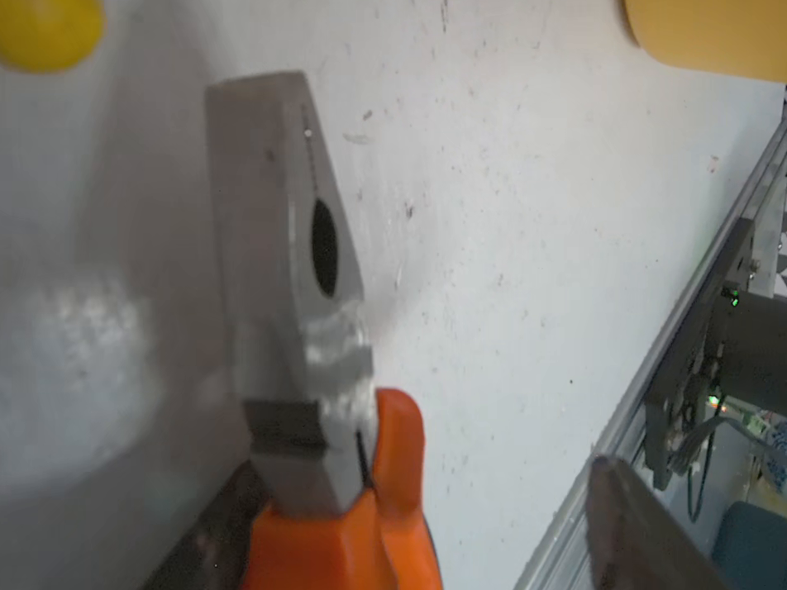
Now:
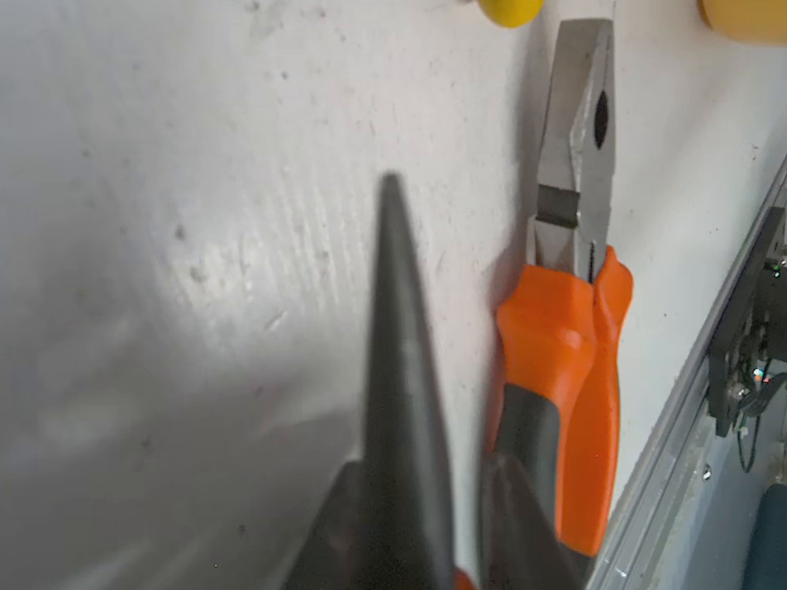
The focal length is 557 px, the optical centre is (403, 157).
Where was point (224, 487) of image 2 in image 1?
out of view
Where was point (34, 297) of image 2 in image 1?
out of view
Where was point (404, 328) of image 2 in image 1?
out of view
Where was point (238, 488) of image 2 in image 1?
out of view
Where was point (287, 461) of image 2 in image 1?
out of view
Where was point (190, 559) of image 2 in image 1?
out of view
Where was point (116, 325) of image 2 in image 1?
out of view
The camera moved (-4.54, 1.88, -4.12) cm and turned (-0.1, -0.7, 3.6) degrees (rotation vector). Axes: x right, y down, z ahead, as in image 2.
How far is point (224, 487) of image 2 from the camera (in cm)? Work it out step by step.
In image 1: out of view, so can't triangulate
Depth by eye ≈ 8.5 cm
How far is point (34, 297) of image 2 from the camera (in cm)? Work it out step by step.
In image 1: out of view, so can't triangulate
Depth by eye ≈ 6.2 cm
